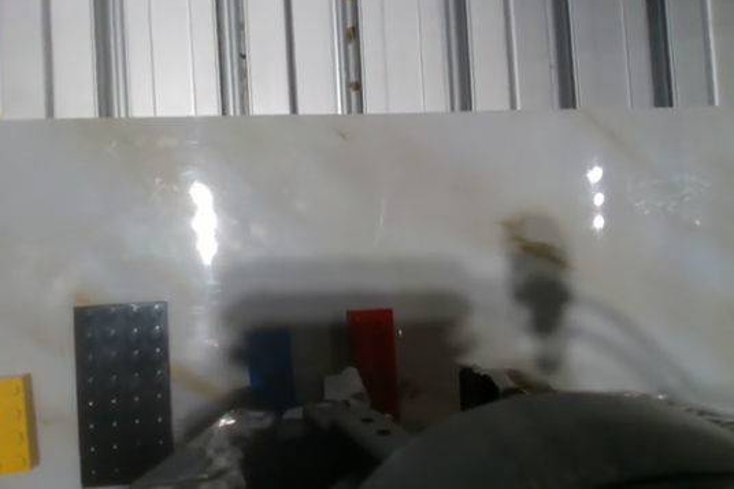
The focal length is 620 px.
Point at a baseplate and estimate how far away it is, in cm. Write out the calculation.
Position in the image: (121, 332)
Opposite edges: (78, 396), (168, 393)
Span in pixels = √((168 - 78)² + (396 - 393)²) = 90 px
Real span ≈ 3.1 cm
Depth = focal length × real span / span in pixels = 620 × 3.1 / 90 = 21.4 cm
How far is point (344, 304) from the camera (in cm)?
23.9
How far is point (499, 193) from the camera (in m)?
0.251
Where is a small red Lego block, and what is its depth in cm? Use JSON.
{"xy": [370, 323], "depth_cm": 23.4}
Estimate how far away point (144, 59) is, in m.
0.236
